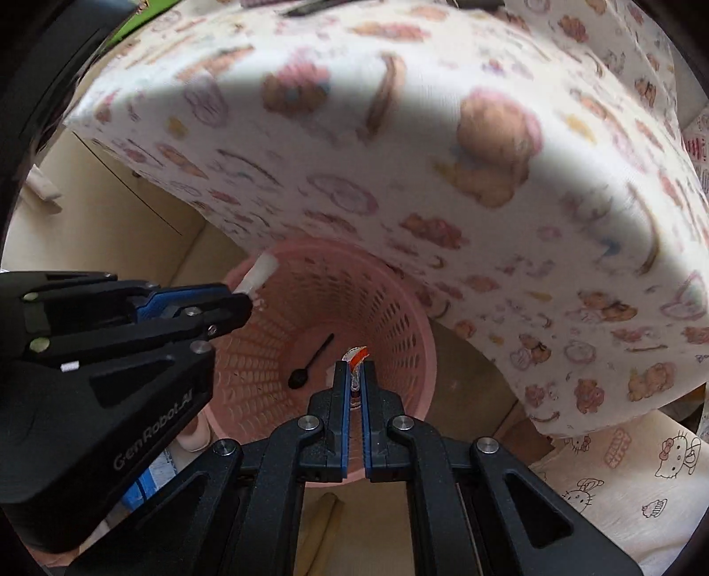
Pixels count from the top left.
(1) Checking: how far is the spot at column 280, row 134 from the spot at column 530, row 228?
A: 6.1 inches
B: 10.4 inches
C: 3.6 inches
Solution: C
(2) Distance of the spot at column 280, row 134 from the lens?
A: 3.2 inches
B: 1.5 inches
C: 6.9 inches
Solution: A
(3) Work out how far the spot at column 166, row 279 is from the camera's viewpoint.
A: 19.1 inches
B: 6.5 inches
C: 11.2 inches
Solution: A
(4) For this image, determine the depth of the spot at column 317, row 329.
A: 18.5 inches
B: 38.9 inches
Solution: A
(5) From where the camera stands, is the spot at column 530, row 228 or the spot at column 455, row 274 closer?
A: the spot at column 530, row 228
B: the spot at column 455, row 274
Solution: A
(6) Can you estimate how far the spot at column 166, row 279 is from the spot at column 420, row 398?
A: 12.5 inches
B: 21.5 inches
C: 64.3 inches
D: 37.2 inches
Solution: B
